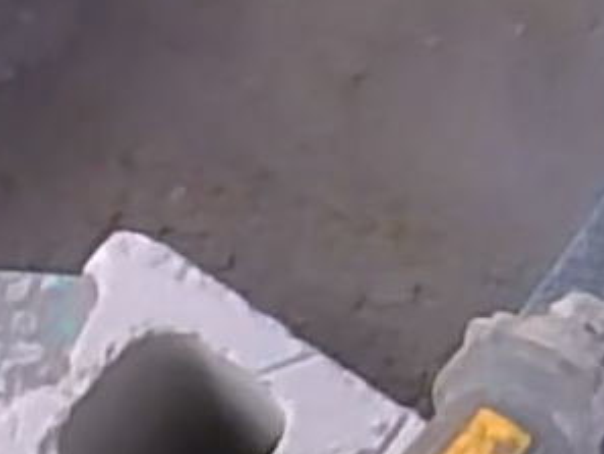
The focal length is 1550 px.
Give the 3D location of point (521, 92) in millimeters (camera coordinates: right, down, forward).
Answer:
(136, -83, 958)

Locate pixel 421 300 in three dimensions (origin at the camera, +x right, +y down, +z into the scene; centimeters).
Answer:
(7.1, 4.3, 91.0)

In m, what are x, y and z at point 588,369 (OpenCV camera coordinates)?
(0.108, 0.054, 0.578)

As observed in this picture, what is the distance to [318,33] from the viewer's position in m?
0.994

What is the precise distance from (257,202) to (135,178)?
0.077 meters

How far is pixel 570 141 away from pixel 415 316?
0.146 metres

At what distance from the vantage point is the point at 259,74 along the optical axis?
994mm

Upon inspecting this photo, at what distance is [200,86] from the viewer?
39.27 inches

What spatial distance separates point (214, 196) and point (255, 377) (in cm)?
27.1

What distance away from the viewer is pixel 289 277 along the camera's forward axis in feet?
3.043

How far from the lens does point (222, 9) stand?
3.322 feet

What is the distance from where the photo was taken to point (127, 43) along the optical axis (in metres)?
1.012

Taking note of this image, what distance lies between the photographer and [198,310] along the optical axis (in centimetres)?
71.6

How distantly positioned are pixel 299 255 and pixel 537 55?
19.5 centimetres

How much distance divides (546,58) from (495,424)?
44.2 centimetres

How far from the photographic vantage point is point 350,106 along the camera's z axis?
975 millimetres

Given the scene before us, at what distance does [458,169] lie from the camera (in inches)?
37.28
